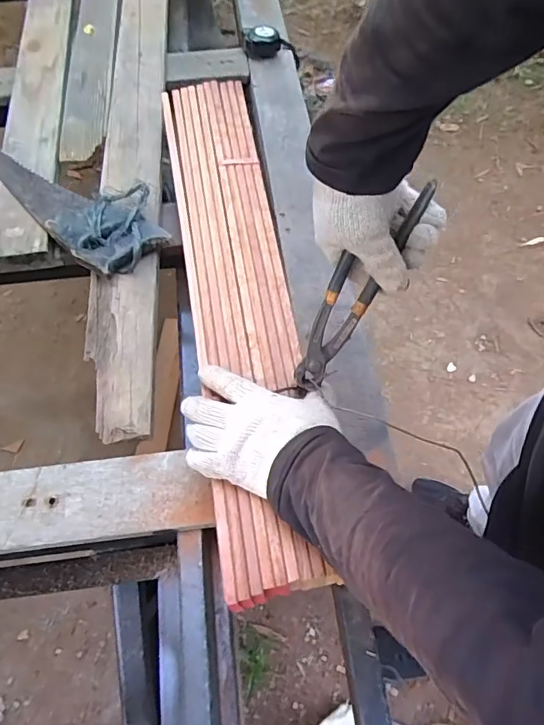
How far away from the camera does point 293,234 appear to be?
76.7cm

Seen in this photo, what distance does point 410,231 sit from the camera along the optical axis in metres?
0.460

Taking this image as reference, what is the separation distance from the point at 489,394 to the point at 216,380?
112.9 cm

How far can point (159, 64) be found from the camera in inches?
38.33

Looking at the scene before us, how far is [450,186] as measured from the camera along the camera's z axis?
6.287 ft

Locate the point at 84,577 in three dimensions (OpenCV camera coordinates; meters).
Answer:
(-0.243, 0.279, 0.642)

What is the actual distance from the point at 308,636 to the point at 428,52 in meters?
1.136

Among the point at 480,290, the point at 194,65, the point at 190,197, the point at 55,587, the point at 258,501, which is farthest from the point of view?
the point at 480,290

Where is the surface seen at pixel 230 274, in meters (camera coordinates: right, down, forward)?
(-0.051, -0.107, 0.625)

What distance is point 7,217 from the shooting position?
2.512ft

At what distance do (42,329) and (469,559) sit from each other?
1.662 m

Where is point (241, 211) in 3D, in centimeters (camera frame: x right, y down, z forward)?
(-4.0, -20.2, 69.3)

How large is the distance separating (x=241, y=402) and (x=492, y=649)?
31.7 centimetres

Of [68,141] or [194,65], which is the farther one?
[194,65]

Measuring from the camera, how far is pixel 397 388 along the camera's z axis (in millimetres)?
1460

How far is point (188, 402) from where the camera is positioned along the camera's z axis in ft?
1.746

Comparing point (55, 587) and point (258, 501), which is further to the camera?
point (55, 587)

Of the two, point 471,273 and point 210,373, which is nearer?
point 210,373

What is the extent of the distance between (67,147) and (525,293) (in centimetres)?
139.1

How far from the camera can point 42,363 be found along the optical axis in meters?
1.535

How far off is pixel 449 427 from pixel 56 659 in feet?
3.702

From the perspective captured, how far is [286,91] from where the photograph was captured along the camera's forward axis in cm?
97.4

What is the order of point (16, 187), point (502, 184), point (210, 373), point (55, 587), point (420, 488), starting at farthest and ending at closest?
point (502, 184) > point (420, 488) > point (16, 187) > point (55, 587) > point (210, 373)
